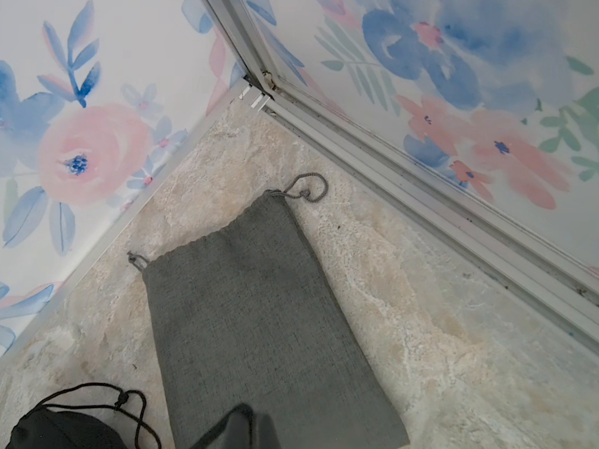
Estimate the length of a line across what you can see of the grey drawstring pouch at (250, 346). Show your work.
Real span ≈ 20.2 cm
Edge pixels: (161, 375), (344, 317)
Apparent span = √((344 - 161)² + (375 - 317)²) = 192 px
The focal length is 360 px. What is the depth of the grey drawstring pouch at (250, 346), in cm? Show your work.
Depth = focal length · real span / apparent span = 360 · 20.2 / 192 = 37.9 cm
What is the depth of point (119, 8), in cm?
36.1
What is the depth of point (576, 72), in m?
0.154
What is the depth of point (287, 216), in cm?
41.5
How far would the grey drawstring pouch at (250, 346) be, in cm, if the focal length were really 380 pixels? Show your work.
Depth = focal length · real span / apparent span = 380 · 20.2 / 192 = 40.0 cm
